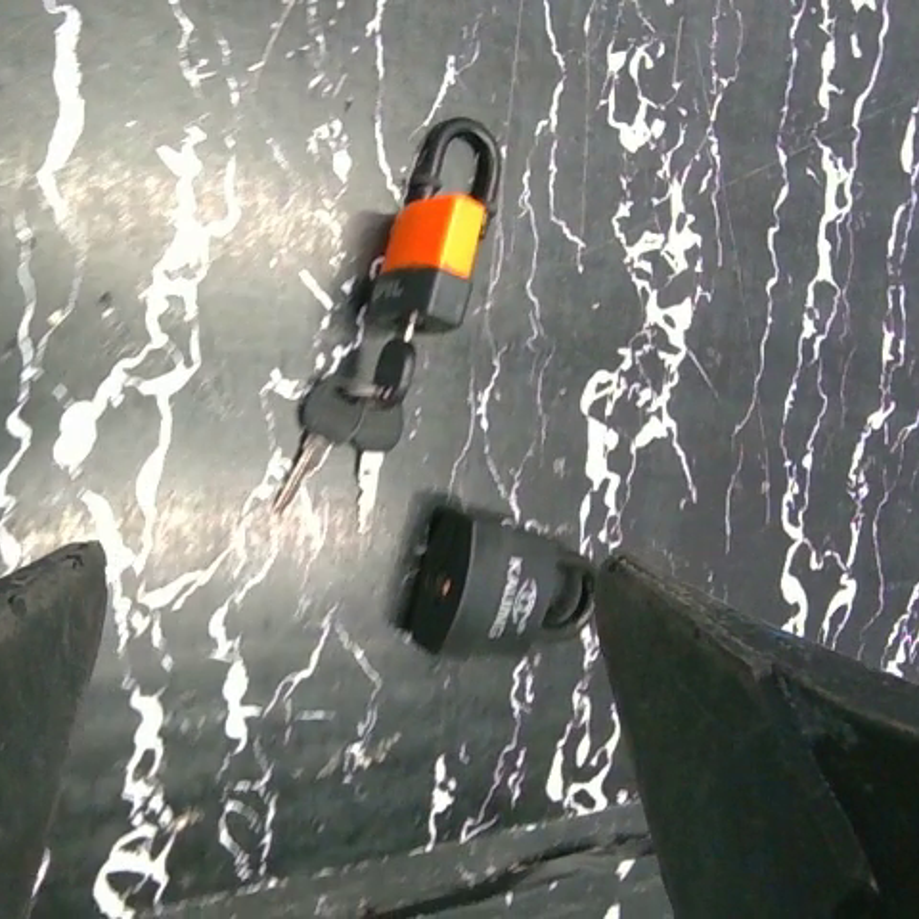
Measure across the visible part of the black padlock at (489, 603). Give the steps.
Physical size ≈ 5.3 cm
Endpoints: (474, 655), (513, 525)
Size in pixels = √((513 − 474)² + (655 − 525)²) = 136 px
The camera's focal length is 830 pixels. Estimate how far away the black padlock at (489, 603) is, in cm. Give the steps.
Distance = focal length × physical size / size in pixels = 830 × 5.3 / 136 = 32.3 cm
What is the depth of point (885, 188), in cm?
41.6
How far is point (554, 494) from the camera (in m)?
0.360
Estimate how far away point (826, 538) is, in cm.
44.7
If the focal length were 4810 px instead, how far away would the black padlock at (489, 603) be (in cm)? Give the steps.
Distance = focal length × physical size / size in pixels = 4810 × 5.3 / 136 = 187.4 cm
